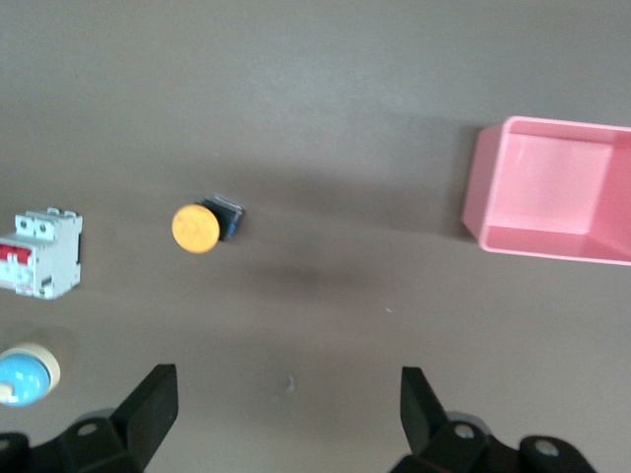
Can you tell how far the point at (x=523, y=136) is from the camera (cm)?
About 35.7 cm

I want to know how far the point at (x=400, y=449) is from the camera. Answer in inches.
About 17.9 in

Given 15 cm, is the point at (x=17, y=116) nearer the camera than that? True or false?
False

